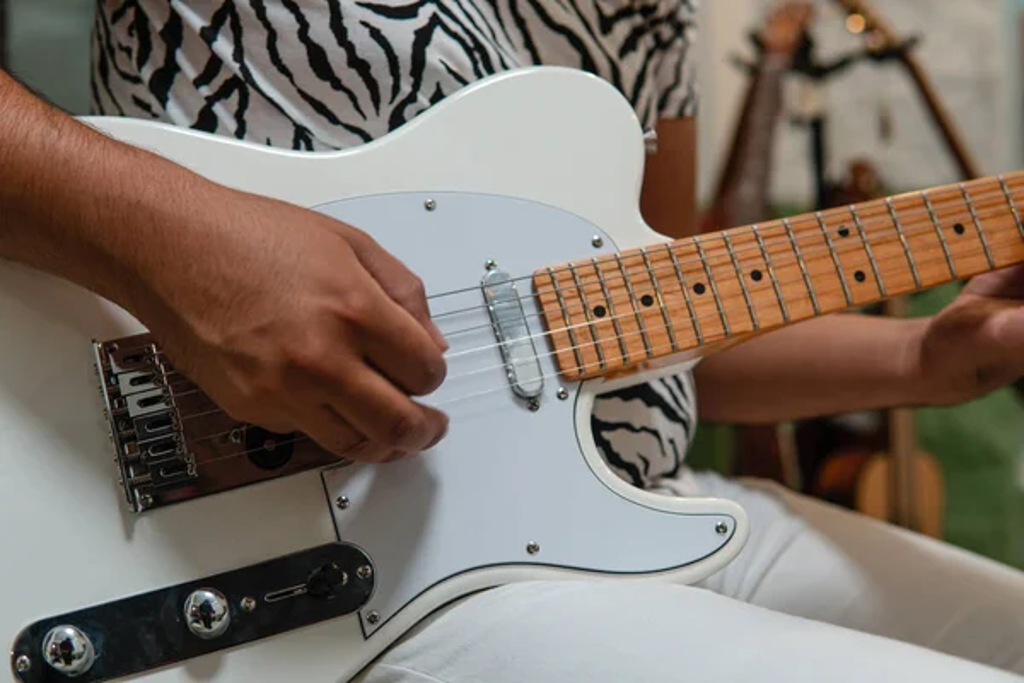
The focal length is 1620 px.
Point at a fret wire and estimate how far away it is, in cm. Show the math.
Position in the image: (587, 315)
Edge pixels: (572, 263), (603, 369)
Size in the image = √((603 − 572)² + (369 − 263)²) = 110 px
Actual size ≈ 5.1 cm
Depth = focal length × actual size / size in the image = 1620 × 5.1 / 110 = 75.1 cm
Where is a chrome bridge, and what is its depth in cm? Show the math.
Position in the image: (183, 432)
Edge pixels: (99, 388), (337, 463)
Size in the image = √((337 − 99)² + (463 − 388)²) = 250 px
Actual size ≈ 10.9 cm
Depth = focal length × actual size / size in the image = 1620 × 10.9 / 250 = 70.6 cm
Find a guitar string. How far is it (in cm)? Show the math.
Position in the image: (719, 256)
Edge pixels: (125, 352), (1006, 215)
Size in the image = √((1006 − 125)² + (352 − 215)²) = 892 px
Actual size ≈ 42.7 cm
Depth = focal length × actual size / size in the image = 1620 × 42.7 / 892 = 77.5 cm
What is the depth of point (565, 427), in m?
0.743
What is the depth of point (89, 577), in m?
0.695
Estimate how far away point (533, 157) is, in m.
0.762
